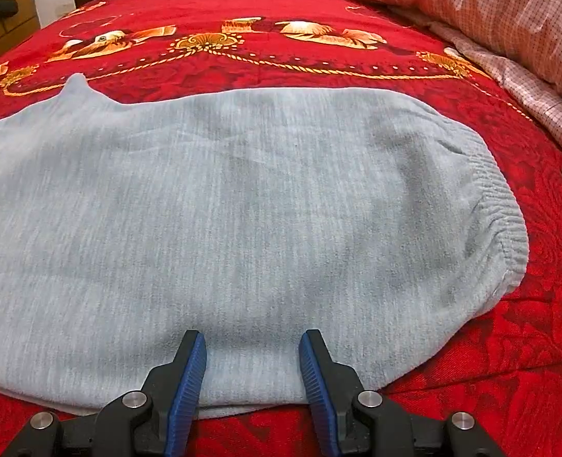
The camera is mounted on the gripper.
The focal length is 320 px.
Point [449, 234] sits 121 mm from the camera.
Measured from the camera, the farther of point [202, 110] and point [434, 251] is point [202, 110].
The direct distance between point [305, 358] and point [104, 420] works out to 66 mm.
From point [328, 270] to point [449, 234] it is 55 mm.
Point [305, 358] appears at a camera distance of 100 mm.
